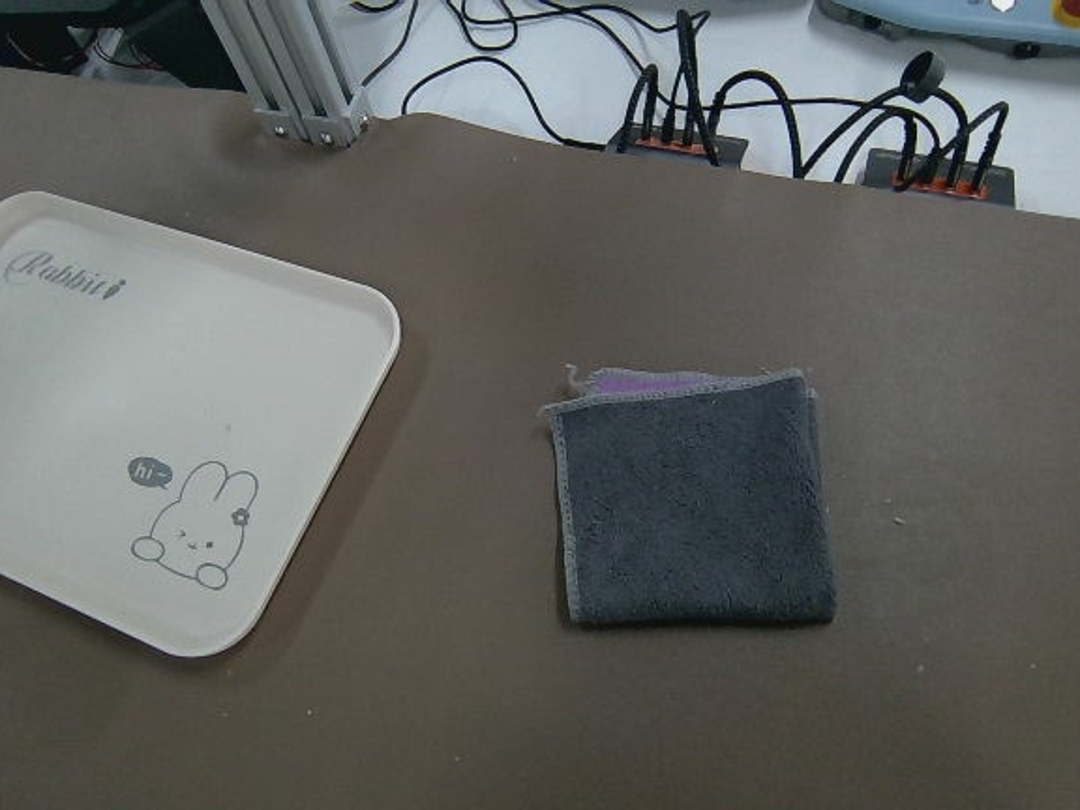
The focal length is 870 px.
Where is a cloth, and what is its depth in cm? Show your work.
Pixel: (690, 469)
Edges: (560, 497), (822, 494)
Apparent size = √((822 - 560)² + (497 - 494)²) = 262 px
True size ≈ 12.3 cm
Distance from the camera = focal length · true size / apparent size = 870 · 12.3 / 262 = 40.8 cm
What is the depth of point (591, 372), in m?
0.450
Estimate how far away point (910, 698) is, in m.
0.375
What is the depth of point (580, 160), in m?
0.520
